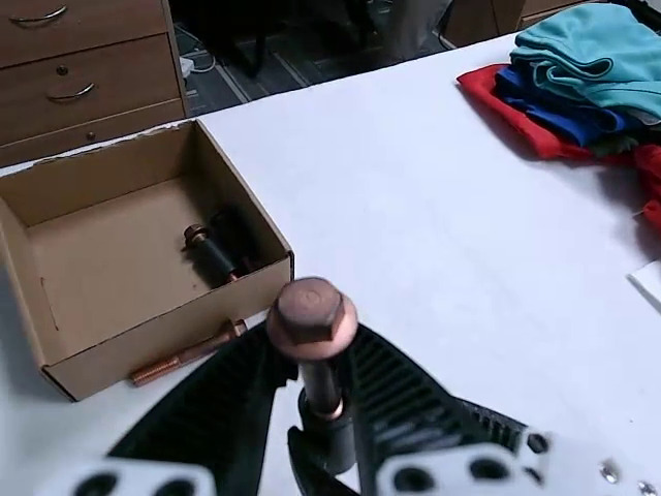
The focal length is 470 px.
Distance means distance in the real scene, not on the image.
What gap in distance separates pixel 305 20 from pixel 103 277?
1.977 m

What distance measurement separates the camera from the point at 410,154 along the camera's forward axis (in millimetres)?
440

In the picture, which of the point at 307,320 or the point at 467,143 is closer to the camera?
the point at 307,320

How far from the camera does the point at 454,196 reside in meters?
0.409

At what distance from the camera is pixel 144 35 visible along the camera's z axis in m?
1.083

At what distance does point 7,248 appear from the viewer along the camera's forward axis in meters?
0.281

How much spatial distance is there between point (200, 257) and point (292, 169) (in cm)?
12.2

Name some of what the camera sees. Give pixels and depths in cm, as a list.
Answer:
- worktop (413, 207): 39.9 cm
- box (155, 346): 28.6 cm

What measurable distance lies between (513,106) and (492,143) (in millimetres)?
51

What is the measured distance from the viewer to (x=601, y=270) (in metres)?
0.368

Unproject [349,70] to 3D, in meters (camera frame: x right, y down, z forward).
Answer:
(0.072, -0.688, 1.805)

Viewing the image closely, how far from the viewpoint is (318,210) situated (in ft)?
1.280

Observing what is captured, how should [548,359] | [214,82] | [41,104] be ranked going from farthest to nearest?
[214,82] > [41,104] > [548,359]

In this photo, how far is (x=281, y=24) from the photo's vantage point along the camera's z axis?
6.551 ft

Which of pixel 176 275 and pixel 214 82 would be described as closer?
pixel 176 275

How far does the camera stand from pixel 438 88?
50.8 cm

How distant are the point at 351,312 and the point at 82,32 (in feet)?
3.749

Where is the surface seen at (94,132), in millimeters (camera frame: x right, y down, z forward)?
(-607, -298, 1202)
